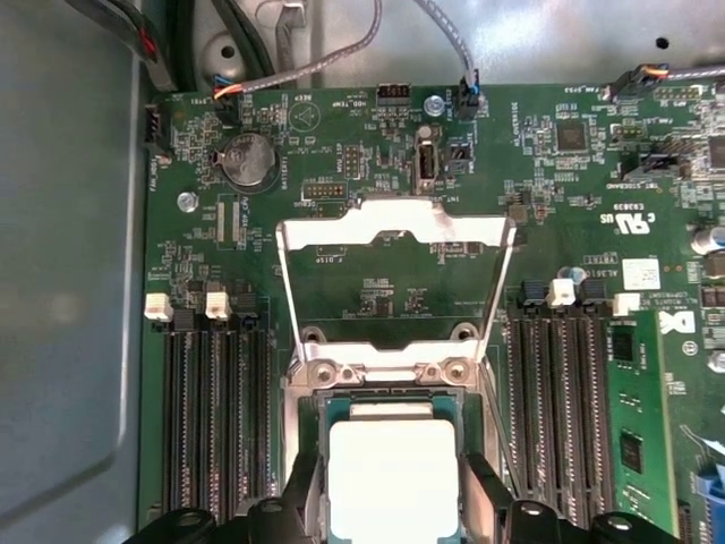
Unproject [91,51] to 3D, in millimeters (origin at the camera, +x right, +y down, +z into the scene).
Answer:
(-89, -74, 145)

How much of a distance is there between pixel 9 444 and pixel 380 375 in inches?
4.17

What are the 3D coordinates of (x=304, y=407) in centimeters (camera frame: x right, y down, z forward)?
(-2.1, 4.7, 16.3)

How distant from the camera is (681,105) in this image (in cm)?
17.4

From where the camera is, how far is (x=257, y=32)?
19.5 cm

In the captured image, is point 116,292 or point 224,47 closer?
point 116,292

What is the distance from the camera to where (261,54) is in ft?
0.628

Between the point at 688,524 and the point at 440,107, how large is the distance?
0.566ft

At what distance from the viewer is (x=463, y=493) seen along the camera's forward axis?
14.5 centimetres

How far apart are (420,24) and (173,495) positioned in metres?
0.213

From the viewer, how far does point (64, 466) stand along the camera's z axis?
128mm

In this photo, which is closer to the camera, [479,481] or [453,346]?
[479,481]

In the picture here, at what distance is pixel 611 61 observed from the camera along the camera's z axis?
19.1cm

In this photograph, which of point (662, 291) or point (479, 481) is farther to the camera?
point (662, 291)

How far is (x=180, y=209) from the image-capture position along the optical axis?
0.564 feet

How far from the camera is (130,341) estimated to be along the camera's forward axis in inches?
6.39

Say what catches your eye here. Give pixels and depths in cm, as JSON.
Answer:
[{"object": "cpu", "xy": [392, 469], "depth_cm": 15.3}, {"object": "green motherboard", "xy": [373, 149], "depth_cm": 17.4}]

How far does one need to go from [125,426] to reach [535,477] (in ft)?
0.483
